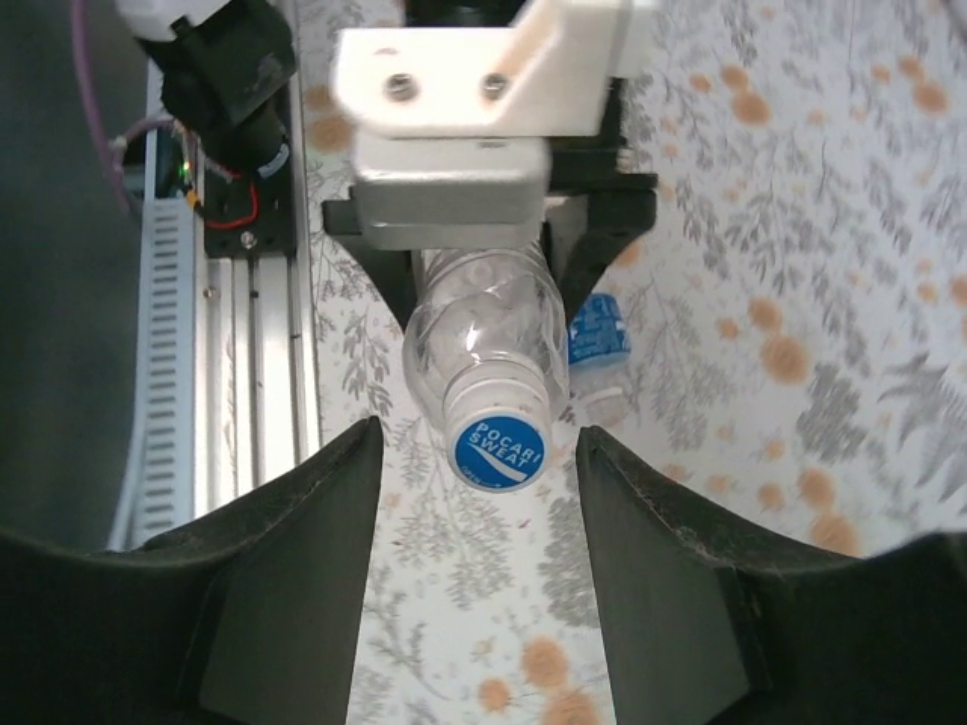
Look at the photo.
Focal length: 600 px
Explaining to a person looking back at the camera: is the aluminium rail at <257, 378> on their right or left relative to the blue label at <599, 334>?
right
Assuming grippers parked at each side edge of the image and the closer one picks things up, will the right gripper pick up the aluminium rail at <257, 378>?
no
